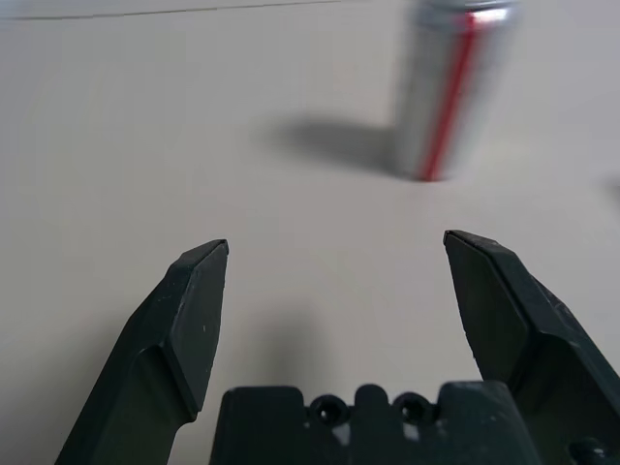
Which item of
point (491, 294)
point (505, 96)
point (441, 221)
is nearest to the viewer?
point (491, 294)

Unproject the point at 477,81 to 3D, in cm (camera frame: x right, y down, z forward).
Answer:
(8.1, -7.4, 18.5)

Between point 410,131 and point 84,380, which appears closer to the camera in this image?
point 84,380

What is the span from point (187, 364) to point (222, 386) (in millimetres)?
87

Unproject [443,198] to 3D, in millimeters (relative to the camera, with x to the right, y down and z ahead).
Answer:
(83, -23, 238)

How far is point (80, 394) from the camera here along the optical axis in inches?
6.22

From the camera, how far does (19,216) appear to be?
0.725ft

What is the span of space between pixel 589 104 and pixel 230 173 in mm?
293

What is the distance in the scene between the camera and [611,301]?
191 millimetres

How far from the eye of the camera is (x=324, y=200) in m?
0.235

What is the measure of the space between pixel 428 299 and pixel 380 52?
26.6 cm

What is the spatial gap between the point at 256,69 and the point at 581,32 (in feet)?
1.114

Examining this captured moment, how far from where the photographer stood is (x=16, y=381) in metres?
0.161

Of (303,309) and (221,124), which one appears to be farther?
(221,124)

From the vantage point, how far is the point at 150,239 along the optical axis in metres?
0.214

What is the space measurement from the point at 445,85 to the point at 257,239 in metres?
0.126

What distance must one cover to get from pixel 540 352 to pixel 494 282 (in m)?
0.019

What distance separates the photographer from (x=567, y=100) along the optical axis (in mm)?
311

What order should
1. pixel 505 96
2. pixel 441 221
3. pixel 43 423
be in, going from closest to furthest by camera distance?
pixel 43 423, pixel 441 221, pixel 505 96

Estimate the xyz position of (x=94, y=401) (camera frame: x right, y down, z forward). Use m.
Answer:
(-0.038, 0.029, 0.066)

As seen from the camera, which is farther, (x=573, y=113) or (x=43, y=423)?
(x=573, y=113)

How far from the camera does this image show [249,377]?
0.165 metres

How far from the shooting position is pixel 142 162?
25.7 centimetres
